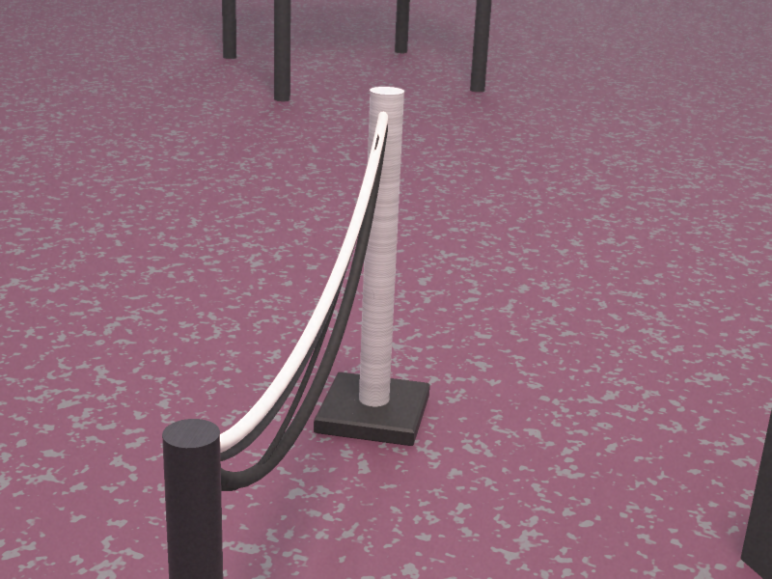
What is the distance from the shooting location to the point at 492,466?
81.2 cm

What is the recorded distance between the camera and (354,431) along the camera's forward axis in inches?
32.92

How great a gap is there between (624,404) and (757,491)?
0.220 metres

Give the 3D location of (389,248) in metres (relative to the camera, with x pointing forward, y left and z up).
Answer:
(0.808, -0.003, 0.031)

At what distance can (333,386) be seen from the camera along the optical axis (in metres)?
0.887

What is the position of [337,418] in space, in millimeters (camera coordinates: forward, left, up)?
(839, 38, -101)

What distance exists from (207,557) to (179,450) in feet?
0.170

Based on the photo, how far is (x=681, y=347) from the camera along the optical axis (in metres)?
1.018

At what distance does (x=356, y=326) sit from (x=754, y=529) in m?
0.442

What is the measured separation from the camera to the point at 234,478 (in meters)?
0.476

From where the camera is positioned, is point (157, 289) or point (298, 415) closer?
point (298, 415)

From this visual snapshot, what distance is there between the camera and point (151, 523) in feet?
2.388

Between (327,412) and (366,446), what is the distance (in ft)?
0.139

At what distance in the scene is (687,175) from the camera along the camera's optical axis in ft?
5.098

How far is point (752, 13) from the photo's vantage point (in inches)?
122.99

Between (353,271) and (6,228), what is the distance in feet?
2.181

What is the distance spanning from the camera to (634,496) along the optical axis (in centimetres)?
78.2

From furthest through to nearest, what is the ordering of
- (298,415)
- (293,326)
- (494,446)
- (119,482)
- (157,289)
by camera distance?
(157,289)
(293,326)
(494,446)
(119,482)
(298,415)

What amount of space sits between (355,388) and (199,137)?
33.45 inches

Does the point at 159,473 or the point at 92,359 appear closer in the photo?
the point at 159,473

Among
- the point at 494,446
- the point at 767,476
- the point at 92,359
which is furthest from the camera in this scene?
the point at 92,359

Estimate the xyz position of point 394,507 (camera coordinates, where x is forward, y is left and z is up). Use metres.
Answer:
(0.758, -0.006, -0.154)

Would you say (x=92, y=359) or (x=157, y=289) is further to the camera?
(x=157, y=289)
